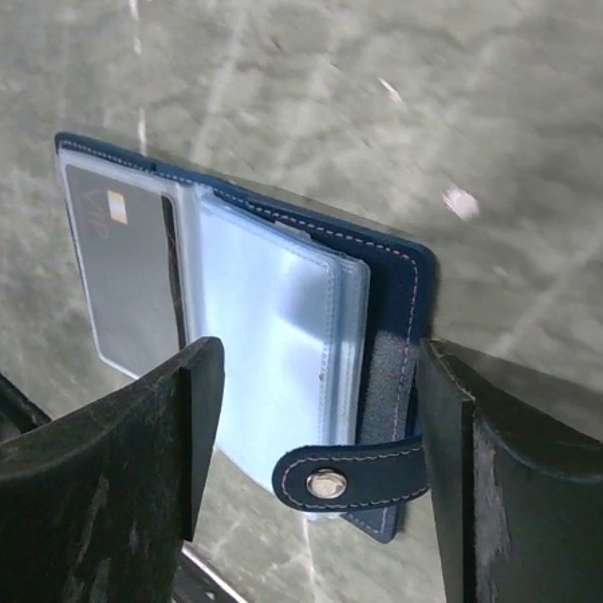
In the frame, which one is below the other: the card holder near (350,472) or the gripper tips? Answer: In the frame, the card holder near (350,472) is below the gripper tips.
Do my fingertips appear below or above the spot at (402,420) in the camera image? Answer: The fingertips appear above the spot at (402,420) in the camera image.
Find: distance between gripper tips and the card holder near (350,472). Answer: Something like 3 centimeters.
